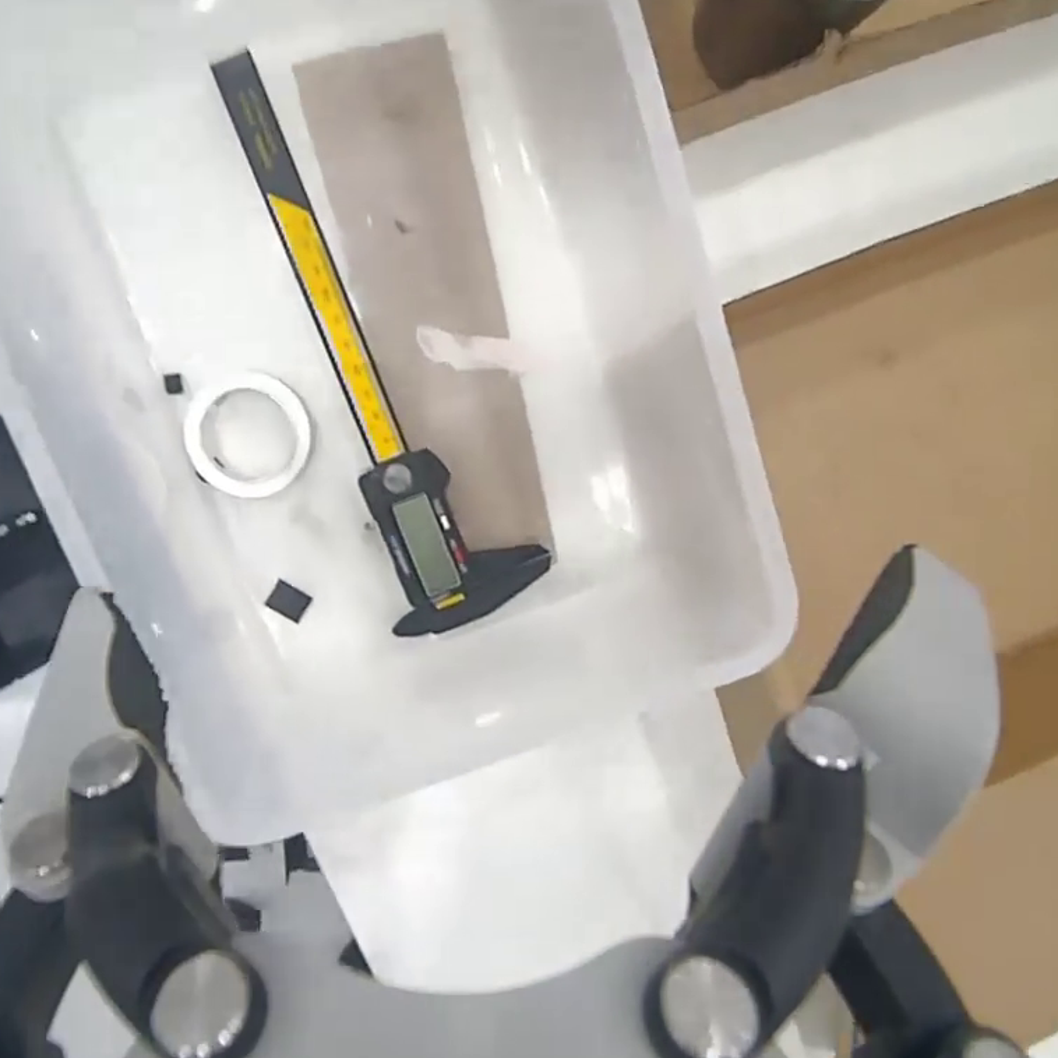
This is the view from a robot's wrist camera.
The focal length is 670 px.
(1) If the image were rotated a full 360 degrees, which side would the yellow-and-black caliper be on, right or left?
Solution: left
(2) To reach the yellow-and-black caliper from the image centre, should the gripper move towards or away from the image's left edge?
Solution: towards
